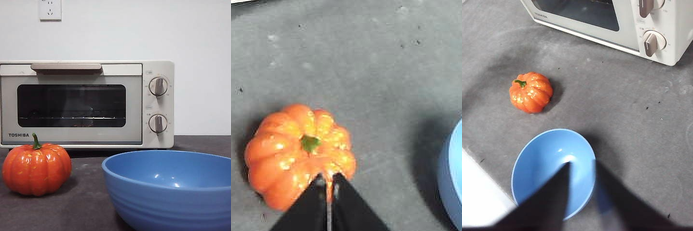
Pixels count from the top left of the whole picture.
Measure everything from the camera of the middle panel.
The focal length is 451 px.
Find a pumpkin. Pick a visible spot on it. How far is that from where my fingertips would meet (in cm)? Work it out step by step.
Where the fingertips would meet: at (333, 187), depth ~ 12.3 cm
Pumpkin: at (294, 153), depth ~ 33.3 cm
Ahead = object depth - fingertip depth = 33.3 - 12.3 = 21.0 cm
Right of the fingertips ~ -2.8 cm
Down from the fingertips ~ 2.5 cm
Total distance = sqrt(ahead**2 + right**2 + down**2) = sqrt(21.0**2 + (-2.8)**2 + 2.5**2) = 21.3 cm
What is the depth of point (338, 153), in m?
0.348
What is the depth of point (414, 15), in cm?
52.9
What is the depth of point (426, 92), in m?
0.476
